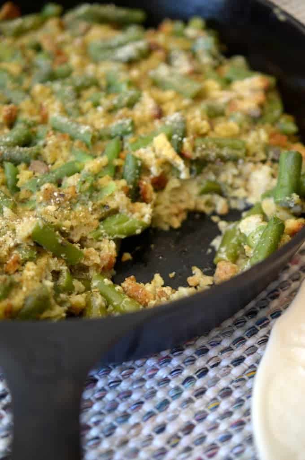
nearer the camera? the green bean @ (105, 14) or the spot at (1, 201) The spot at (1, 201) is closer.
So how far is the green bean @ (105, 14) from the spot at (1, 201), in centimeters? roughly 16.1 cm
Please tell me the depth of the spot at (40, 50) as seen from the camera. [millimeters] 479 mm, roughly.
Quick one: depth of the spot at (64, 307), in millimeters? Depth: 362 mm.
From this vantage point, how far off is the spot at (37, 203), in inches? Roughly 15.2 in from the viewpoint.
